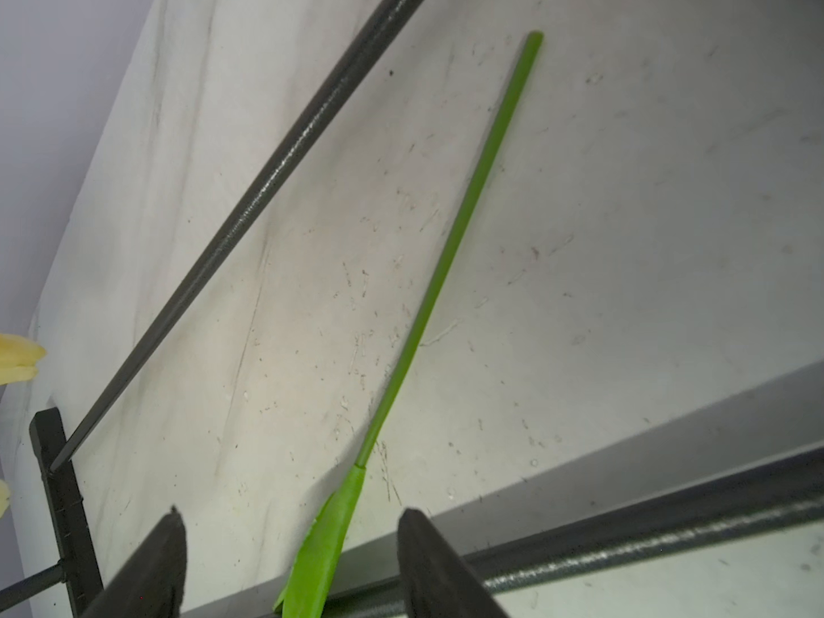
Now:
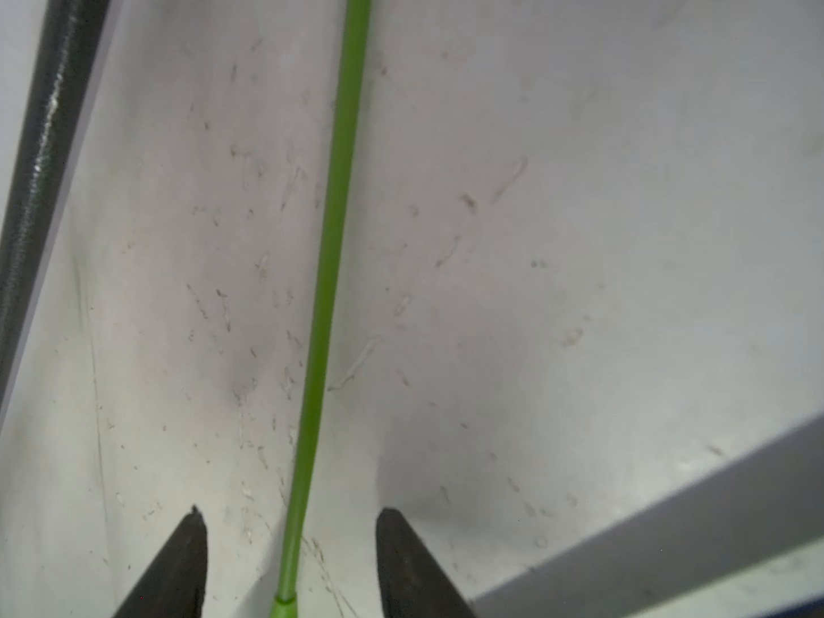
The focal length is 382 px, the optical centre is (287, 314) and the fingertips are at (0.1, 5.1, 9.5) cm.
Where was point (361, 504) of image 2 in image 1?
[422, 423]
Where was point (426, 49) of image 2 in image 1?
[529, 165]
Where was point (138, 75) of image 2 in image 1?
[349, 134]
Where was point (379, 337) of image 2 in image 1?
[461, 319]
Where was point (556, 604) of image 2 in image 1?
[534, 504]
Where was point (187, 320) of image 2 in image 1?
[336, 285]
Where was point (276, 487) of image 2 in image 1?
[366, 403]
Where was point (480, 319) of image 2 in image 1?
[527, 319]
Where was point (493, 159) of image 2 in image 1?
[554, 231]
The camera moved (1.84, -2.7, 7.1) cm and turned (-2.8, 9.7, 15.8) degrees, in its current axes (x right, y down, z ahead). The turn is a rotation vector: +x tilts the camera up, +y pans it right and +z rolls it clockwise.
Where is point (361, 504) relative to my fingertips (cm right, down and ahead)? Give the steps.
Same point in image 1: (422, 423)
Lens distortion: small
With the camera's turn undone = (422, 423) rotated by (2.8, -9.7, -15.8) degrees = (373, 369)
Disparity in y = 369 - 504 = -135 px
Pixels from centre = 369 - 314 = 55 px
Depth = (focal length × move down - pixels from centre × move ahead) / disparity = (382 × (-2.7) - 55 × 7.1) / (-135) = (-1031.4 - 390.5) / (-135) = -1421.9 / (-135) = 10.5 cm
Right of the camera ≈ 2.0 cm
Down from the camera ≈ 4.9 cm
From the fingertips = (right, down, depth) - fingertips = (2.0, 4.9, 10.5) - (0.1, 5.1, 9.5) = (1.9, -0.2, 1.0) cm
Between the fingers? maybe
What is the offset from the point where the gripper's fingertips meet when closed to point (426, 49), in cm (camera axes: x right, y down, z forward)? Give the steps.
Same point in image 1: (529, 165)
Lens distortion: small
With the camera's turn undone = (529, 165) rotated by (2.8, -9.7, -15.8) degrees = (404, 107)
Disparity in y = 107 - 49 = 58 px
Pixels from centre = 107 - 314 = -207 px
Depth = (focal length × move down - pixels from centre × move ahead) / disparity = (382 × (-2.7) - (-207) × 7.1) / 58 = (-1031.4 - (-1469.7)) / 58 = 438.3 / 58 = 7.6 cm
Right of the camera ≈ 2.8 cm
Down from the camera ≈ -4.9 cm
From the fingertips = (right, down, depth) - fingertips = (2.8, -4.9, 7.6) - (0.1, 5.1, 9.5) = (2.7, -10.0, -1.9) cm
Between the fingers? no
